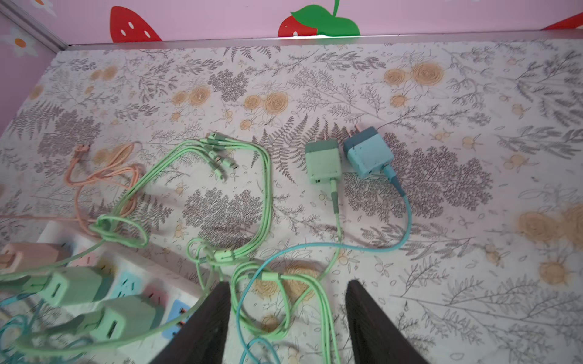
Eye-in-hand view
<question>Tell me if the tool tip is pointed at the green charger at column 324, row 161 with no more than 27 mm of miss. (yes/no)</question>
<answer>no</answer>
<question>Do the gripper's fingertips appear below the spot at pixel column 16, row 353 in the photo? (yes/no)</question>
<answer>no</answer>
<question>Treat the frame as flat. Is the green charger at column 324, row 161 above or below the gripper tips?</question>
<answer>above</answer>
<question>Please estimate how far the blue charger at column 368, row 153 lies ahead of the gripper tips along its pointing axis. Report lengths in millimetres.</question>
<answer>about 159 mm</answer>
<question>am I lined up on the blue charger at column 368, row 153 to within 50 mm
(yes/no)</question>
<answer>no</answer>
